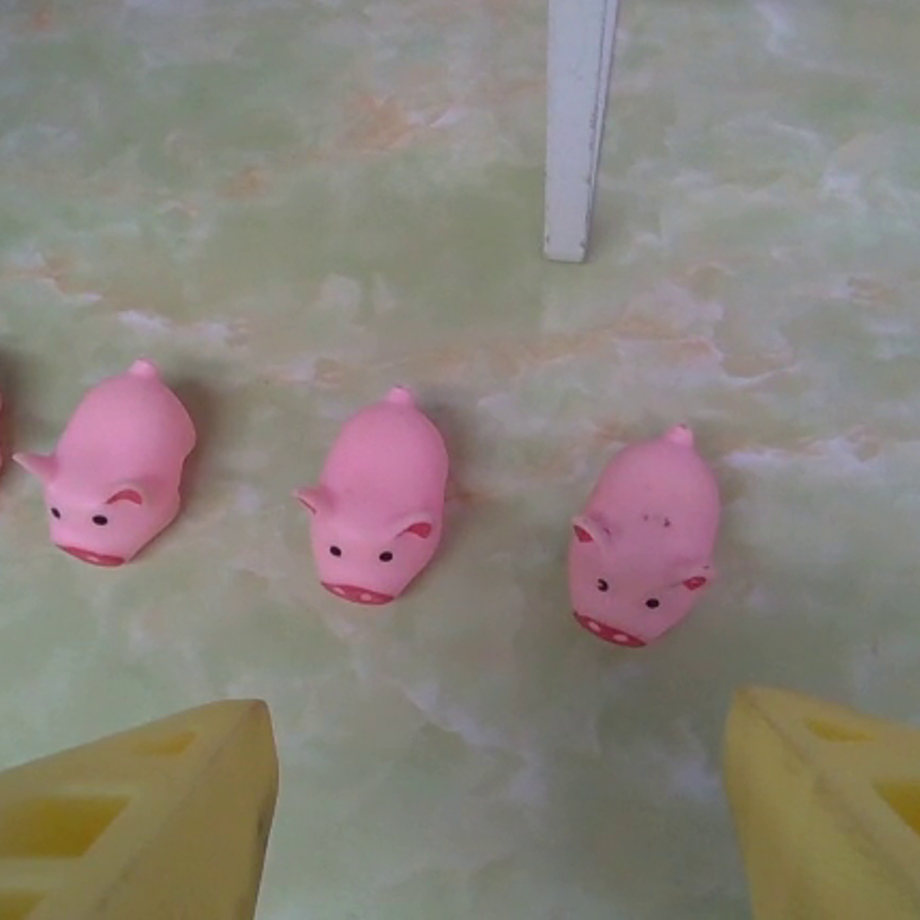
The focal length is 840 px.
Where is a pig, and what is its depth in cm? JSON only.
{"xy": [114, 470], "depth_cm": 19.7}
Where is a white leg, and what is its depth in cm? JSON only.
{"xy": [586, 41], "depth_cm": 17.5}
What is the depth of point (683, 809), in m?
0.181
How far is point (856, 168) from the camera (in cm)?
26.2
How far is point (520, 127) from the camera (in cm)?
27.5
